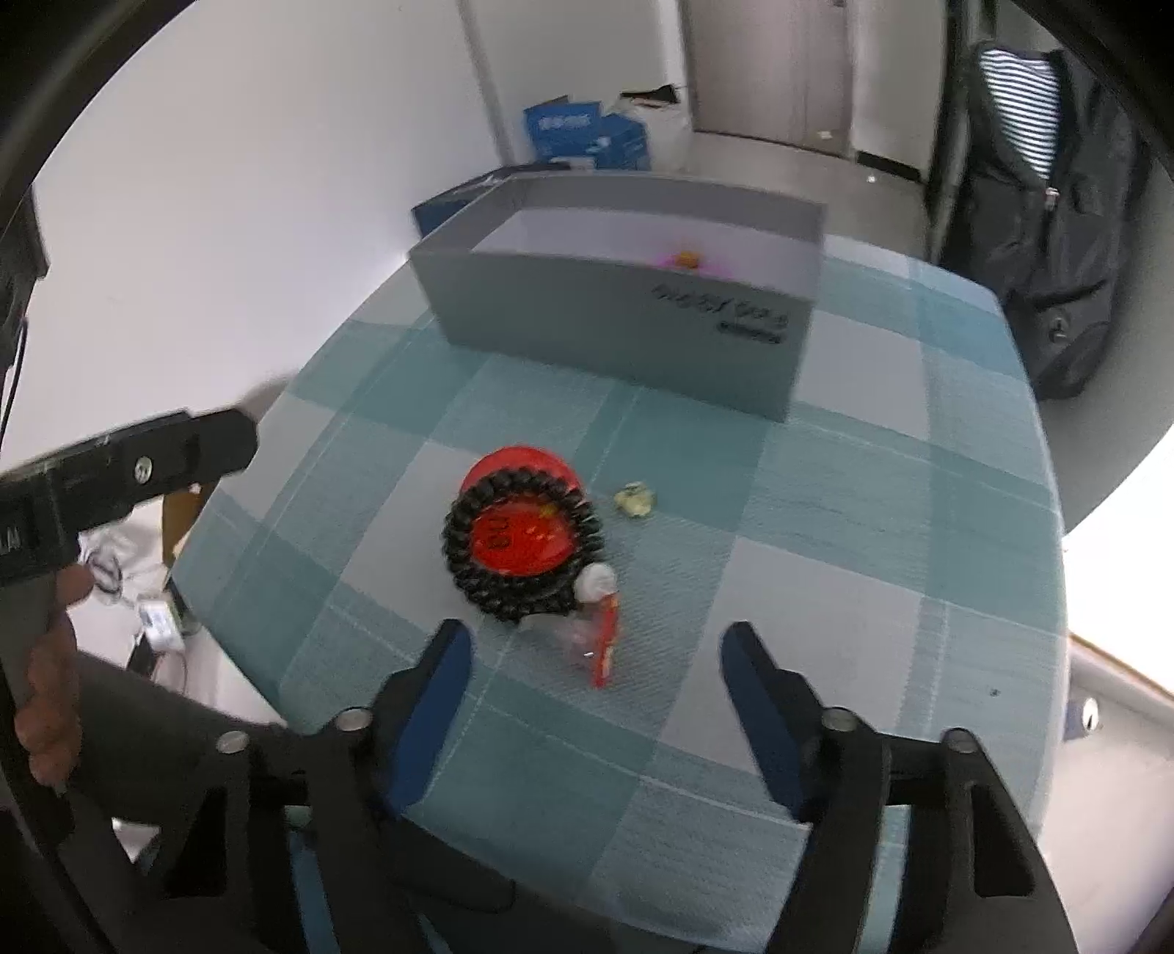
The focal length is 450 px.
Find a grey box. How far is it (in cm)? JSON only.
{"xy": [556, 269], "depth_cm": 15.6}
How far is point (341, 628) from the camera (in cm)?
15.5
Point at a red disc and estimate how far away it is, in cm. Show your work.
Location: (523, 534)
Opposite edges: (471, 554), (568, 521)
Span in the image = sqrt((568 - 471)^2 + (554 - 521)^2) = 102 px
Physical span ≈ 3.2 cm
Distance = focal length * physical span / span in the image = 450 * 3.2 / 102 = 14.1 cm
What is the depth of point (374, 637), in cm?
15.2
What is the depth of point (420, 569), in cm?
16.5
